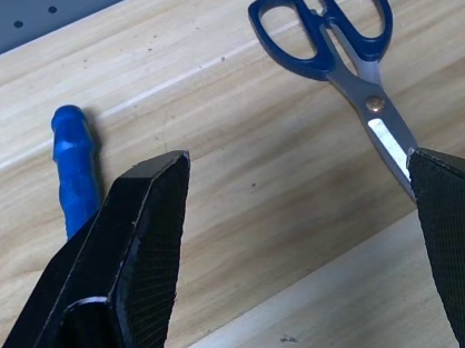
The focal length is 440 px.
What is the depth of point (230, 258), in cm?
19.3
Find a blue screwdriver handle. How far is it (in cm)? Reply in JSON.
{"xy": [75, 147], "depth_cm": 21.7}
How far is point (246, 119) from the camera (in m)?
0.236
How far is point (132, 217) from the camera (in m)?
0.072
